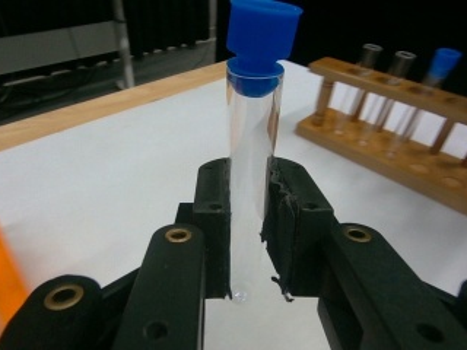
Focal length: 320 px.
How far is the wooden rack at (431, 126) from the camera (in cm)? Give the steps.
Physical span ≈ 8.9 cm
Endpoints: (404, 185), (447, 94)
Span in the image = √((447 - 404)² + (185 - 94)²) = 101 px
Distance = focal length · physical span / span in the image = 320 · 8.9 / 101 = 28.2 cm
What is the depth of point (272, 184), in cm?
8.8
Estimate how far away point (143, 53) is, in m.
2.220
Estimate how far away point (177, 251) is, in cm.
6.6
